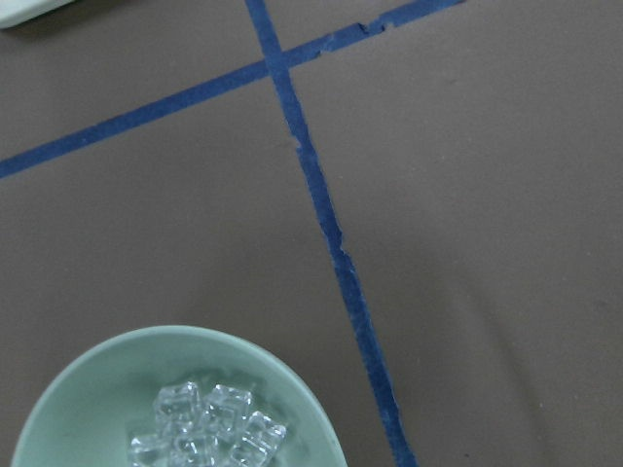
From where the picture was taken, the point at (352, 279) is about 22.4 cm away.
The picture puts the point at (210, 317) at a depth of 23.1 cm.
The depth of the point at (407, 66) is 23.0 cm.
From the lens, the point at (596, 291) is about 20.8 cm away.
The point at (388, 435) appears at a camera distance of 21.4 cm.
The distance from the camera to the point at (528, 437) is 20.6 cm.
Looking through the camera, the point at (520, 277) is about 21.3 cm away.
